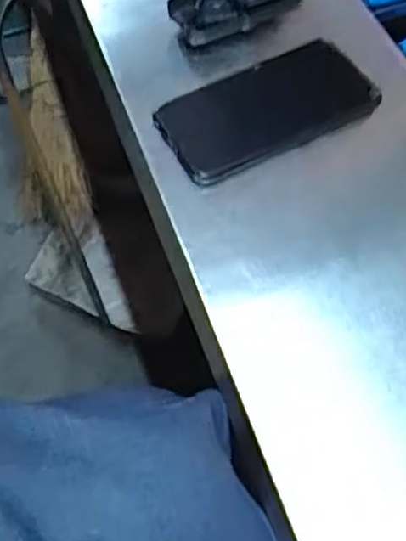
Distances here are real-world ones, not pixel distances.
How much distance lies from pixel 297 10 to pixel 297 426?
0.343m

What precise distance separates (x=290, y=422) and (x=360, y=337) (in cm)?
6.9

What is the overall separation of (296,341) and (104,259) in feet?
2.771

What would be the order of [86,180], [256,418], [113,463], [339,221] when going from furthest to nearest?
[86,180] > [339,221] > [256,418] > [113,463]

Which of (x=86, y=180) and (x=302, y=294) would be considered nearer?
(x=302, y=294)

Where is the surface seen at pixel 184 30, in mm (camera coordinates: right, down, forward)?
(-15, -202, 545)

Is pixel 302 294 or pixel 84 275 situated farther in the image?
pixel 84 275

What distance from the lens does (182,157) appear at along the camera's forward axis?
1.608 feet

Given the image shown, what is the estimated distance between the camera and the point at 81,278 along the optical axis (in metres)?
1.226

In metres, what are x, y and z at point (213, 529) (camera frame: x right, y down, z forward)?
(0.004, 0.124, 0.353)

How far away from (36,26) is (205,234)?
1108mm

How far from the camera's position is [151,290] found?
1.229 metres

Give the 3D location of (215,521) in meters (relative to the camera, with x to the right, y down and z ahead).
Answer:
(0.005, 0.122, 0.356)

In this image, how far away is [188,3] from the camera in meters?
0.548

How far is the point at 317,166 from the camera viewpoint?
0.498 metres

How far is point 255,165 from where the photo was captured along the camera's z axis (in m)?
0.499

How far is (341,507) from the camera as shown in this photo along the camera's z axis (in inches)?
15.91

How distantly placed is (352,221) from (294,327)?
0.092 meters

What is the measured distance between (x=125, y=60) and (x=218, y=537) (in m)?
0.354

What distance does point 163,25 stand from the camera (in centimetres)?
55.4

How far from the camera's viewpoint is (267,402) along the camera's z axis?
42.4 cm

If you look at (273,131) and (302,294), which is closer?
(302,294)

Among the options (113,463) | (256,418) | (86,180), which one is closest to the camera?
(113,463)
